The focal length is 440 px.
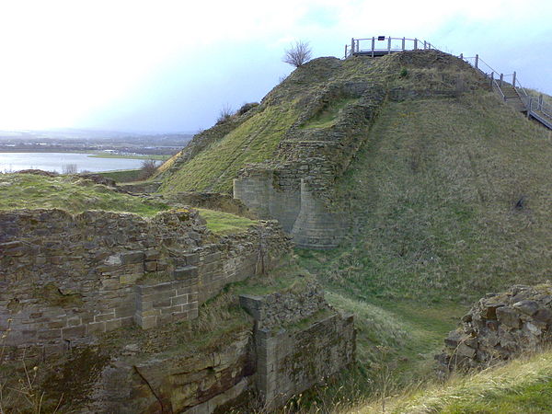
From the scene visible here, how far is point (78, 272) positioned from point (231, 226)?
13.2 ft

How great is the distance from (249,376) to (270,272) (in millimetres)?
2639

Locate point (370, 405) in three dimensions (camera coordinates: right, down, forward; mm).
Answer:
(1319, 2773, 6223)

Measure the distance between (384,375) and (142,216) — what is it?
22.5 ft

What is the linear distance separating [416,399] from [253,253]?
5173mm

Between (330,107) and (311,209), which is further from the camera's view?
(330,107)

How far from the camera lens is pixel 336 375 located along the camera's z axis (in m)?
10.3

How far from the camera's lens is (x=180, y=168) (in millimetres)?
27828

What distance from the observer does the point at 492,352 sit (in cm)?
926

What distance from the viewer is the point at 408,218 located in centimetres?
1952

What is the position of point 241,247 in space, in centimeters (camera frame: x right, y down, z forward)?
(-76, 88, 977)

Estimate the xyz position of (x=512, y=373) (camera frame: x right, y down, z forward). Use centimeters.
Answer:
(348, 245, 653)

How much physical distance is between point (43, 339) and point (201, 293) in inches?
109

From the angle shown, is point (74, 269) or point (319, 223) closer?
point (74, 269)

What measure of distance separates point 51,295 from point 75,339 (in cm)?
77

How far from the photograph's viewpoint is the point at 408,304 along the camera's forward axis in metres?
16.0

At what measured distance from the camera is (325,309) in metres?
10.6

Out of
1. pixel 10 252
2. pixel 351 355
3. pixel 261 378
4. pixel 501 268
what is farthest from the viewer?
pixel 501 268

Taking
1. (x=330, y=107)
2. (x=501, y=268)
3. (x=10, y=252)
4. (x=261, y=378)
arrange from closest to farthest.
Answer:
(x=10, y=252)
(x=261, y=378)
(x=501, y=268)
(x=330, y=107)

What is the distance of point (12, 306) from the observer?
21.1 ft

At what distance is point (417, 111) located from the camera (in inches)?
1006

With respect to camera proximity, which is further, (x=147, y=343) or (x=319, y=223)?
(x=319, y=223)

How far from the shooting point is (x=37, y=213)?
6695 millimetres
